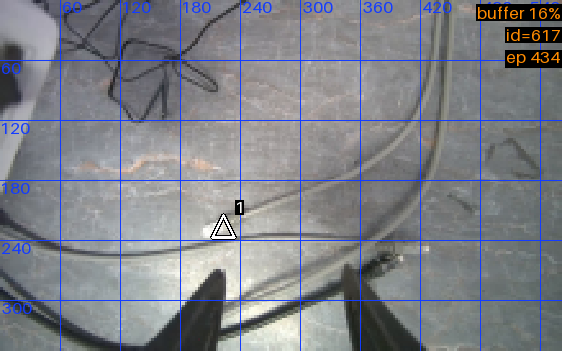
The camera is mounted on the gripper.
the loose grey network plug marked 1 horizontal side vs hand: Left.
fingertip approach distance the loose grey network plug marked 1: 3.5 inches.
